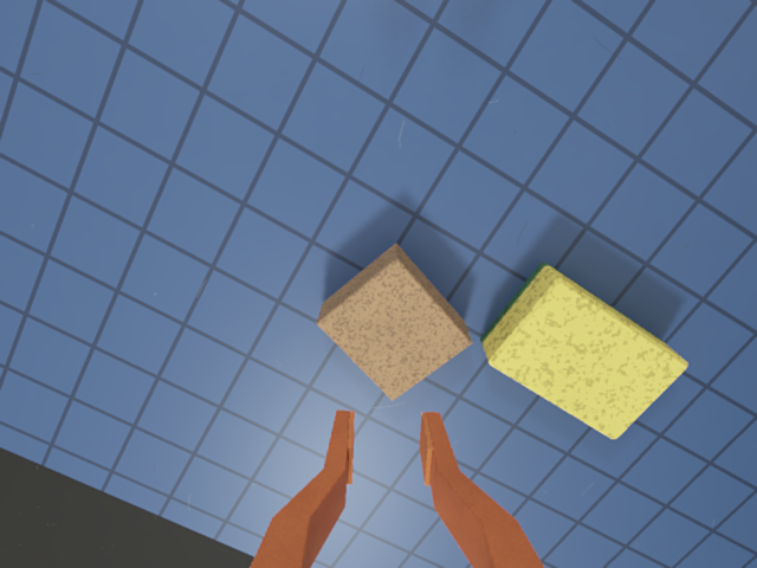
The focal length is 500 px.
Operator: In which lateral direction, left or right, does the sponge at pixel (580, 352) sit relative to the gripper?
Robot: It's right for the sponge at pixel (580, 352).
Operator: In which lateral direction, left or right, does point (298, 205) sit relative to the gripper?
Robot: It's left for point (298, 205).
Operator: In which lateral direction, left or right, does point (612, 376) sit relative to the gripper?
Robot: It's right for point (612, 376).
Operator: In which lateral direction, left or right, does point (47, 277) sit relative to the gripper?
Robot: It's left for point (47, 277).
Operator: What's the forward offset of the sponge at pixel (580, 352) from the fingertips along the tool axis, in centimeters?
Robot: 9.6 cm.
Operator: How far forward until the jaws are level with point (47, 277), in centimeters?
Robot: Approximately 13.7 cm.
